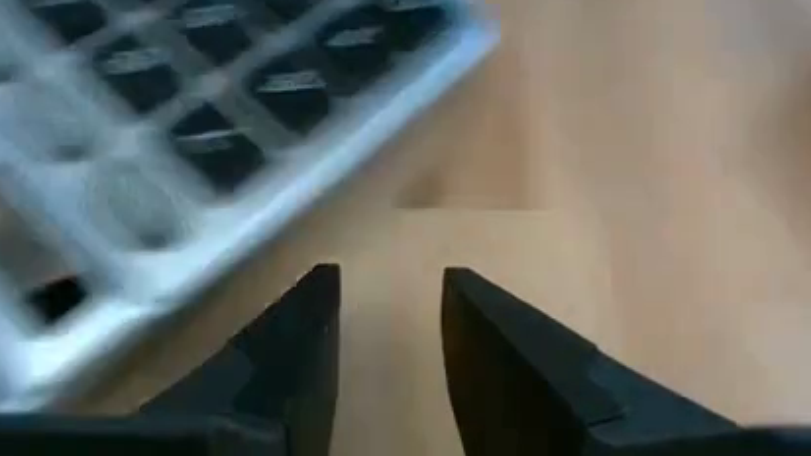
sideways alignment to the calculator ... left: 2 inches
Up or down in image to aim the fingers at the calculator ... up
the calculator depth ... 5 inches
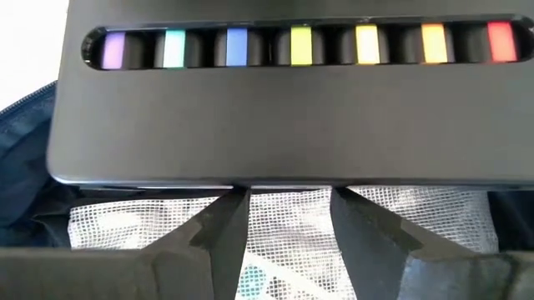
sideways alignment to the black case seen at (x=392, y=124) ... right: 1 inch
Up or down in image to aim the fingers at the black case ... up
the black case depth ... 3 inches
